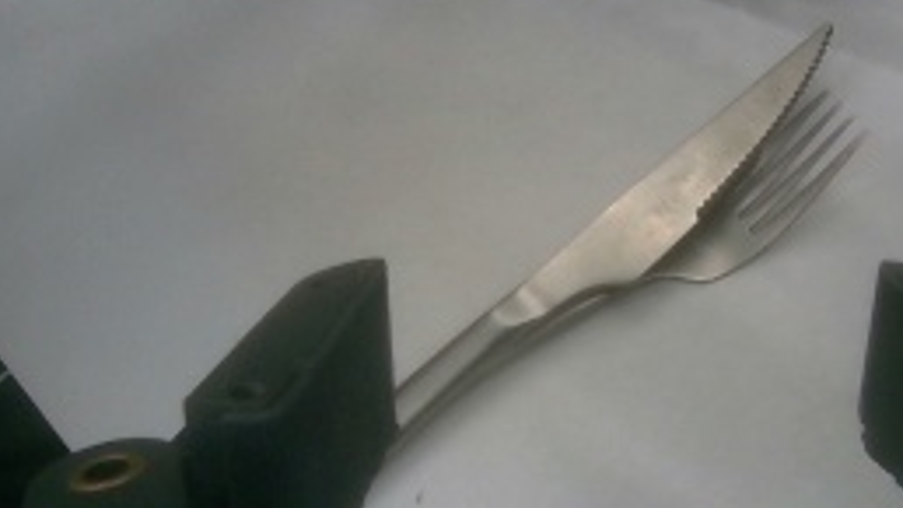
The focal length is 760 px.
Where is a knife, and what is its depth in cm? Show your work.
Pixel: (649, 218)
Edge pixels: (596, 217), (643, 273)
Span in pixels = sqrt((643 - 596)^2 + (273 - 217)^2) = 73 px
Physical span: about 2.0 cm
Distance from the camera = focal length * physical span / span in pixels = 760 * 2.0 / 73 = 20.8 cm
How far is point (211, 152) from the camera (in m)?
0.274
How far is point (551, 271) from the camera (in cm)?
20.6
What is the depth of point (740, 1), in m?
0.256
